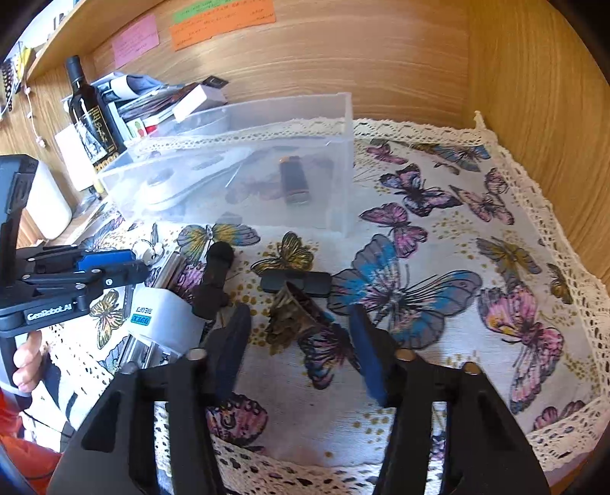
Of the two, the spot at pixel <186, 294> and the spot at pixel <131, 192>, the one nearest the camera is the spot at pixel <186, 294>.
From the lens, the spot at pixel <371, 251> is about 0.157 m away.
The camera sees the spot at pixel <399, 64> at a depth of 0.258 m.
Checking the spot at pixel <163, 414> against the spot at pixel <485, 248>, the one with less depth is the spot at pixel <163, 414>.
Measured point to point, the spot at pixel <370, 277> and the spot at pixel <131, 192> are 0.225 m apart.
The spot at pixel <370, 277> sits 0.143 m from the camera.
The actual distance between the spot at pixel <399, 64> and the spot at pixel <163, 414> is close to 0.483 m.
